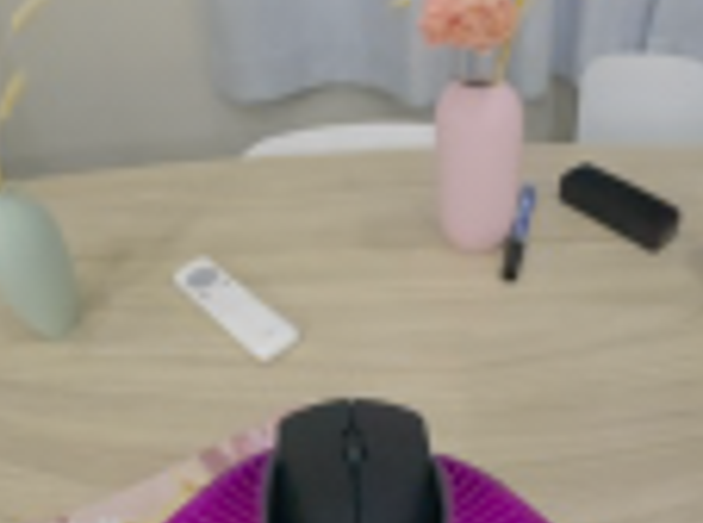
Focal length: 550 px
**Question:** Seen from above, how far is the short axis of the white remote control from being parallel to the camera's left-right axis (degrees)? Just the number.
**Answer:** 40

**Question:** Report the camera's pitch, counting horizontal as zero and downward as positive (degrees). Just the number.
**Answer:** 37

